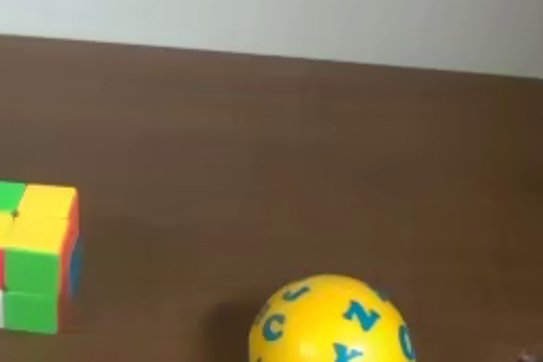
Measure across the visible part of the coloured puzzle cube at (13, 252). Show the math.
Physical span ≈ 6.6 cm
Edges: (8, 326), (19, 183)
Apparent span = √((19 - 8)² + (326 - 183)²) = 143 px
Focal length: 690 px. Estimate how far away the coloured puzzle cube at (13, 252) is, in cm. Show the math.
Distance from the camera = focal length × physical span / apparent span = 690 × 6.6 / 143 = 31.8 cm
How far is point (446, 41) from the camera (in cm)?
62.5
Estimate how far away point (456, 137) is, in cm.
52.9
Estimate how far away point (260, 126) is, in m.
0.514
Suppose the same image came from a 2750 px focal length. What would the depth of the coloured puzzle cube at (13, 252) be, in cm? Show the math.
Distance from the camera = focal length × physical span / apparent span = 2750 × 6.6 / 143 = 126.9 cm
